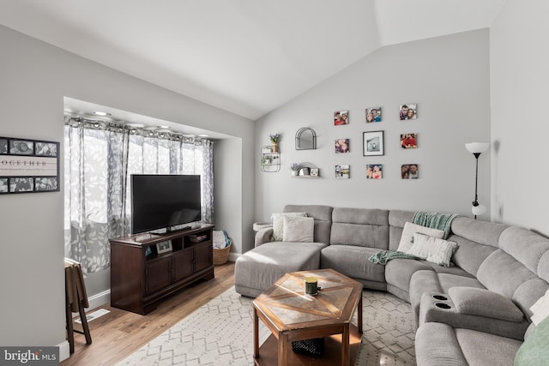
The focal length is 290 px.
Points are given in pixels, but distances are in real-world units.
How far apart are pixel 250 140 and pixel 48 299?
3518 mm

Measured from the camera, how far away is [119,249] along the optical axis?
311 centimetres

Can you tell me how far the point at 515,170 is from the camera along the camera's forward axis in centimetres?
296

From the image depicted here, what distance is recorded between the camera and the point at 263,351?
2.25m

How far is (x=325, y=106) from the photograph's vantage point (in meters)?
4.61

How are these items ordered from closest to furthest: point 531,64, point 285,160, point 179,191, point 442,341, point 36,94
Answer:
1. point 442,341
2. point 36,94
3. point 531,64
4. point 179,191
5. point 285,160

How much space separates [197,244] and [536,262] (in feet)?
10.9

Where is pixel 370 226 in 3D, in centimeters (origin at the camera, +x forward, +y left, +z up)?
(411, -134, -61)

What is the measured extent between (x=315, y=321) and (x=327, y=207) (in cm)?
275

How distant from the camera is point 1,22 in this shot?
1.88 metres

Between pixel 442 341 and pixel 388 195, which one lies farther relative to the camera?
pixel 388 195

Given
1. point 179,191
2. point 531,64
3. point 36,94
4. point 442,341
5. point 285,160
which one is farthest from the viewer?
point 285,160

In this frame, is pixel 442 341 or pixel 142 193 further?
pixel 142 193

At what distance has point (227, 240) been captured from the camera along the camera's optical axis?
4805 mm

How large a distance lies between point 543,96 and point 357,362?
8.49 feet

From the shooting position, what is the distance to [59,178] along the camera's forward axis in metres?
2.27

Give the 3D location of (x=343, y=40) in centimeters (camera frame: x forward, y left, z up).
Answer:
(371, -87, 180)

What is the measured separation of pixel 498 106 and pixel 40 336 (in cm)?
494

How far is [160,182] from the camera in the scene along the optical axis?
345cm

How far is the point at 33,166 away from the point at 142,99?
1.20 metres

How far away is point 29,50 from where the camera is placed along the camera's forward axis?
6.75ft

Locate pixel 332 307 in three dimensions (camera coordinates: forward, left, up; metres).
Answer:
(2.08, -0.41, -0.88)

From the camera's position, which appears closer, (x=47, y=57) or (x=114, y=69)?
(x=47, y=57)
